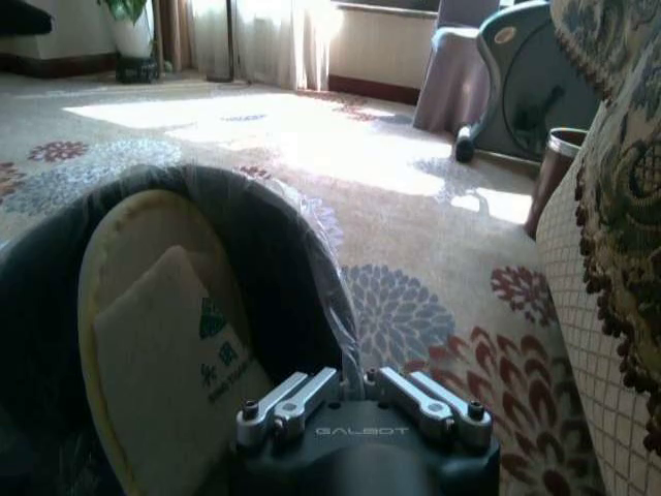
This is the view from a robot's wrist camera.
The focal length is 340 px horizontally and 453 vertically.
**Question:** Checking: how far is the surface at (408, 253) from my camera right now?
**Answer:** about 1.00 meters

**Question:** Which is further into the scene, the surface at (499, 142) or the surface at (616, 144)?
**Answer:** the surface at (499, 142)

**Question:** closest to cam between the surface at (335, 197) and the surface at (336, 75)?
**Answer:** the surface at (335, 197)

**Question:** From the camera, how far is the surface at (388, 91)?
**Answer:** about 2.57 meters

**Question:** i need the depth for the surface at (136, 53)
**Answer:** about 2.40 meters

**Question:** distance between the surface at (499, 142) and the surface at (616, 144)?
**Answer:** about 1.61 meters

